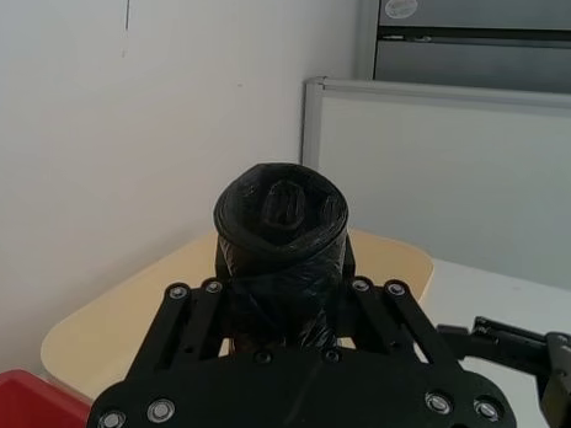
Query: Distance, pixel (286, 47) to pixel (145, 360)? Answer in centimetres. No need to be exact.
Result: Looks like 67 cm.
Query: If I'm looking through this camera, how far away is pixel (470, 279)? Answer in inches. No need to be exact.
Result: I'd estimate 24 in.
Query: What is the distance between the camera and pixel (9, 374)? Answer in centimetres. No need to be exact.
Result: 34 cm.
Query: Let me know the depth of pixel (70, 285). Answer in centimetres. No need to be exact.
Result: It's 47 cm away.
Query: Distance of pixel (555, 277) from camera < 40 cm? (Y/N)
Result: N
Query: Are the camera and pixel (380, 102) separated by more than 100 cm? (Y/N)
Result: N
